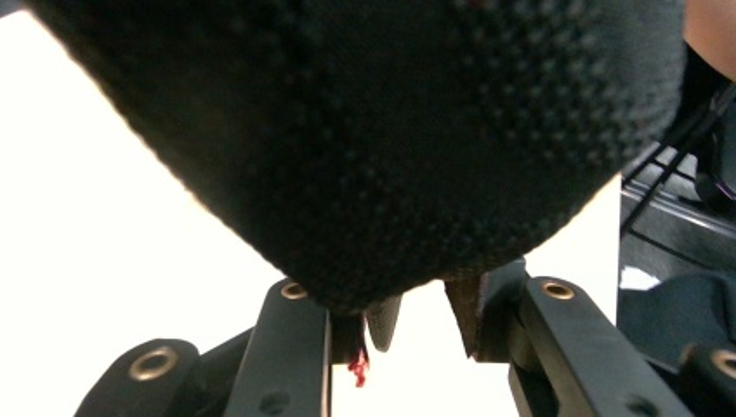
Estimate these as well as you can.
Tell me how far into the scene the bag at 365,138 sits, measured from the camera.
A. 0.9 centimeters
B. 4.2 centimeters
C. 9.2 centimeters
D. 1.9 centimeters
B
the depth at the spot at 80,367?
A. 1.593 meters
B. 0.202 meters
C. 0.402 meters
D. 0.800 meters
B
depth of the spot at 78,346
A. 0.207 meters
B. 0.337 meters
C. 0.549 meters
A
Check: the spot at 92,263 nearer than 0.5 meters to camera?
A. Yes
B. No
A
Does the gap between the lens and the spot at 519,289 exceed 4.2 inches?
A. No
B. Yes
A
